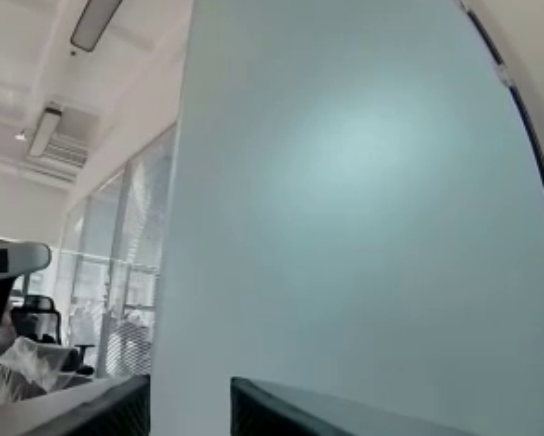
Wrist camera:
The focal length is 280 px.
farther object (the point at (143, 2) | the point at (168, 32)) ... point at (168, 32)
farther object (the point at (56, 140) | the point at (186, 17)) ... point at (56, 140)
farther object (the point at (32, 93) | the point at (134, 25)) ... point at (32, 93)
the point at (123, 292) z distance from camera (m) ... 1.84
